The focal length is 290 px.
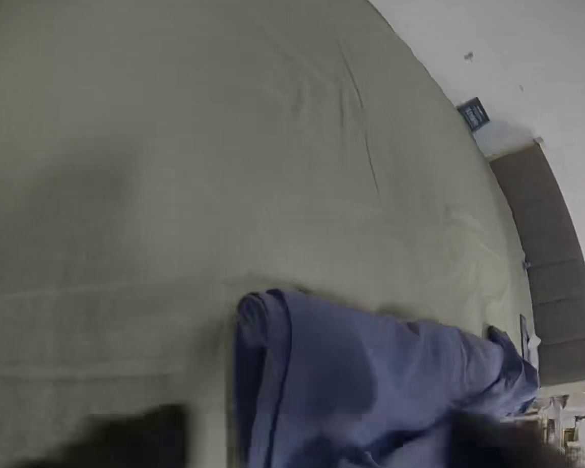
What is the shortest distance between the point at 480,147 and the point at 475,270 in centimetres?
116.9

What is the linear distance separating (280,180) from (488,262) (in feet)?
1.81

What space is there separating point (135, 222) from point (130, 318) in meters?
0.04

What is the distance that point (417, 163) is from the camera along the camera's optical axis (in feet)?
1.20

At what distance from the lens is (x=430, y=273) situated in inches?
11.26

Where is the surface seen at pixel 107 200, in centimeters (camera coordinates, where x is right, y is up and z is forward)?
(-7.8, 1.7, 10.8)

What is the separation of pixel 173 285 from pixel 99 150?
0.235 ft

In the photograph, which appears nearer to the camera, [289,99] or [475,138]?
[289,99]

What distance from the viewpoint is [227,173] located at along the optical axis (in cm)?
15.4

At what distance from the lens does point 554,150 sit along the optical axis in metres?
1.12

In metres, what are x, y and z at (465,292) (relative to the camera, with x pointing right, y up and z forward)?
(0.250, -0.078, 0.360)

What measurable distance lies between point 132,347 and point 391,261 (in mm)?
205

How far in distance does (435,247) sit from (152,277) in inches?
12.24

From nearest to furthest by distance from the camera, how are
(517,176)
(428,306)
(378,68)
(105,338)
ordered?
1. (105,338)
2. (428,306)
3. (378,68)
4. (517,176)

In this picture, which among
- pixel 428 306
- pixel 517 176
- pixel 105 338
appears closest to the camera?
pixel 105 338

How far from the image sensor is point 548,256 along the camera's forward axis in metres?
0.84

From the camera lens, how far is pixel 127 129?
0.12 metres

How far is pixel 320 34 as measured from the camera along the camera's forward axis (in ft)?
1.03

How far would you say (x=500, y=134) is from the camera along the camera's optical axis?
1.15 metres

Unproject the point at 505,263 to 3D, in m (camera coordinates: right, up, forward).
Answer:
(0.598, -0.062, 0.665)

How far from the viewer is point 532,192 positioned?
0.98m

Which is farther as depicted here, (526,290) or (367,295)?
(526,290)

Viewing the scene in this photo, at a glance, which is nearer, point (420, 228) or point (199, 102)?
point (199, 102)
